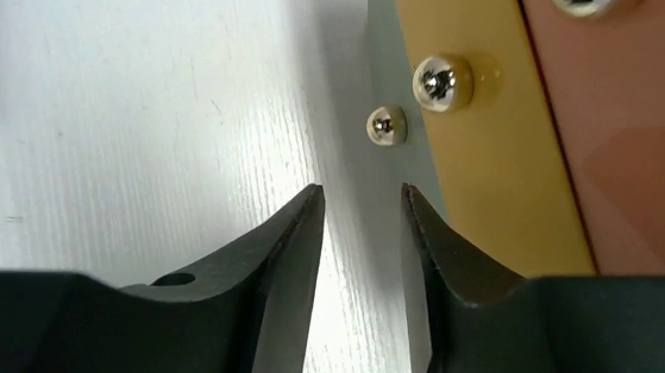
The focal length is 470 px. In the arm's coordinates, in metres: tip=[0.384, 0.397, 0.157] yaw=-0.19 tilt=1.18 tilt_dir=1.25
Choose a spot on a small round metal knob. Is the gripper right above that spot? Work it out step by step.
Small round metal knob: pixel (443, 78)
Where the gripper would land: (299, 233)
Offset right in the picture ~ 0.023 m
Offset up in the picture ~ 0.037 m
Picture right, in the arm's axes = (cos(yaw), sin(yaw)) = (cos(-0.19), sin(-0.19)) = (0.982, -0.189)
Picture up, in the arm's axes = (-sin(yaw), cos(yaw)) = (0.189, 0.982)
Move = offset right * picture right + offset up * picture up = 0.023 * (0.982, -0.189) + 0.037 * (0.189, 0.982) = (0.030, 0.032) m
New position = tip + move = (0.384, 0.397) + (0.030, 0.032) = (0.414, 0.429) m
Distance to move = sqrt(0.030**2 + 0.032**2) = 0.044 m
Lined up (within 0.02 m)? 0.044 >= 0.02, so no
